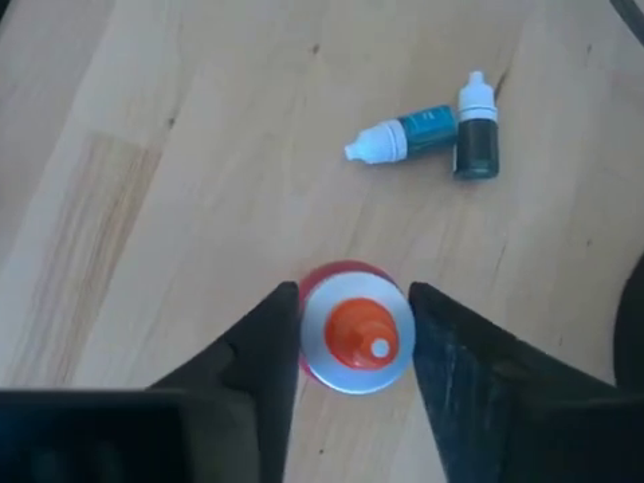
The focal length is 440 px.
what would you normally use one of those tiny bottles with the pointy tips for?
holding and dispensing small amounts of liquid
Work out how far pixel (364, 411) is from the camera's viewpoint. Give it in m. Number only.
0.188
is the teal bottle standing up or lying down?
it's lying on its side.
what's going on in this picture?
a gripper's dark fingers are around a red item with a white and orange top, with two little bottles nearby on a wooden surface.
